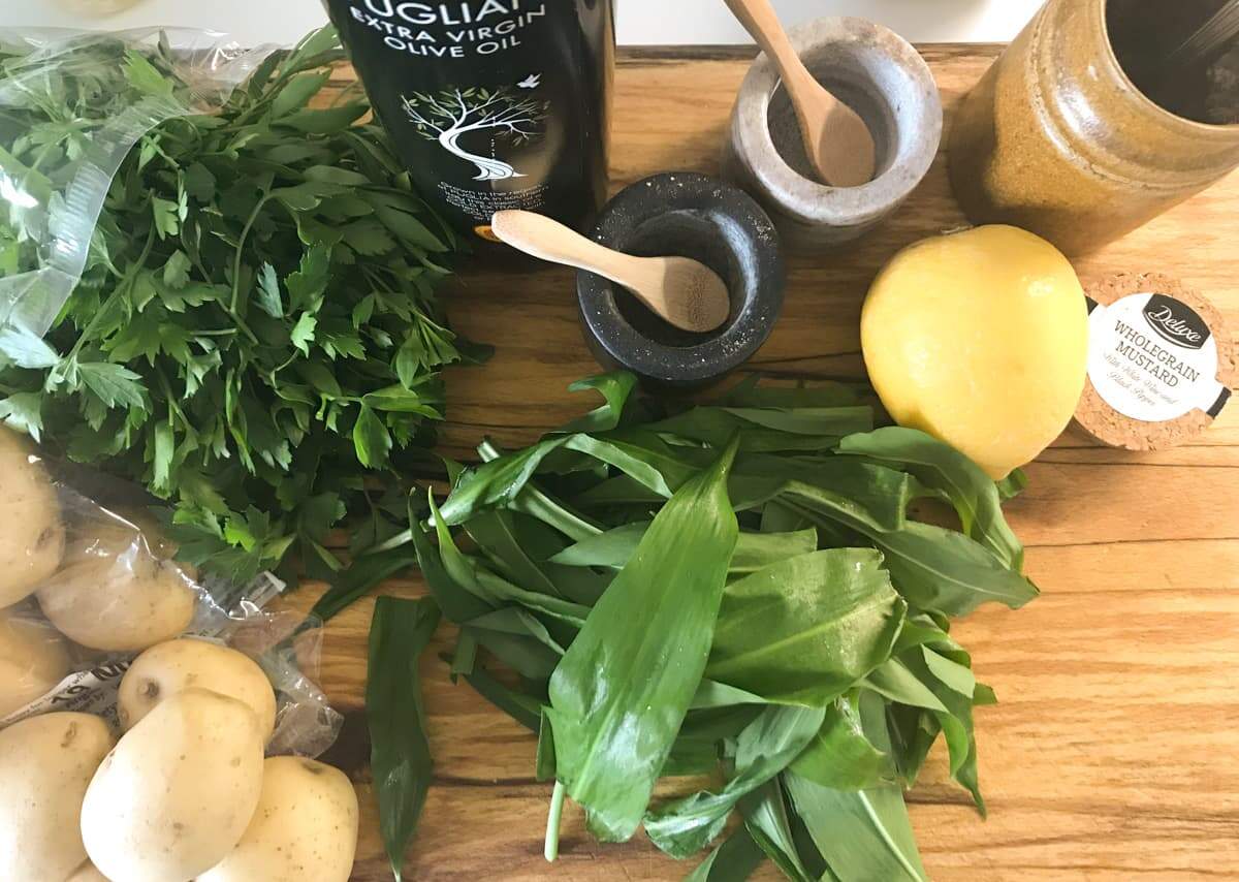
The green leaf @ 644,657 appears at a camera distance of 0.386 m.
The black stone mortar appears at a camera distance of 0.454 m.
The small wooden spoon @ 639,275 appears at a camera distance of 0.420 m.
The grey stone pot appears at a camera distance of 0.458 m.
The spot at 1154,416 appears at a camera distance of 0.475 m.
The spot at 237,634 appears at a camera distance of 0.458 m.
The spot at 694,93 appears at a camera distance of 0.498 m.
The actual distance between the grey stone pot @ 865,91 and the black stone mortar @ 695,237 is close to 0.088 m.
